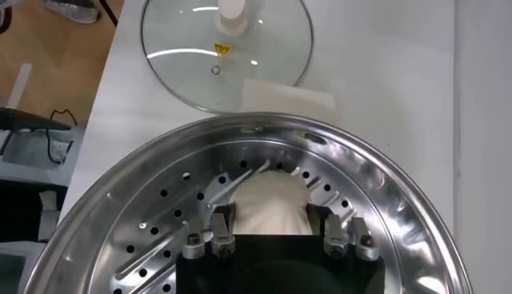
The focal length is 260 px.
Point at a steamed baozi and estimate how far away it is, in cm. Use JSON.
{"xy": [270, 207], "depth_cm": 22.6}
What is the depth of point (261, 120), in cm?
19.5
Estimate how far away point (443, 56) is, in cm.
48.3
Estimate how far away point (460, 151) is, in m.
0.440
